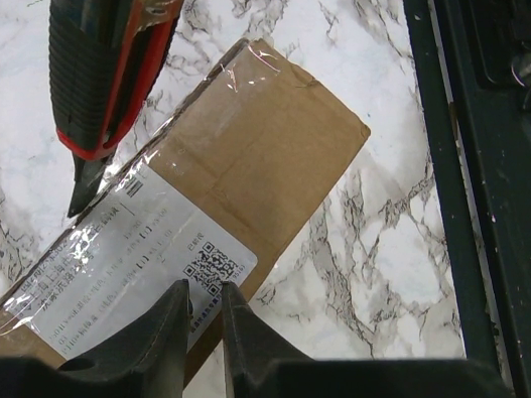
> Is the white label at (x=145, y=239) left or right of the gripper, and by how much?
2.3 centimetres to the left
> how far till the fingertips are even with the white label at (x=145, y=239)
1.8 centimetres
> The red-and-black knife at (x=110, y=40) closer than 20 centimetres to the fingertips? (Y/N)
Y
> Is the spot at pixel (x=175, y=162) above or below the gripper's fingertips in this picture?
above
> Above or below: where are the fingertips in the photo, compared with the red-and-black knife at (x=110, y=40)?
below
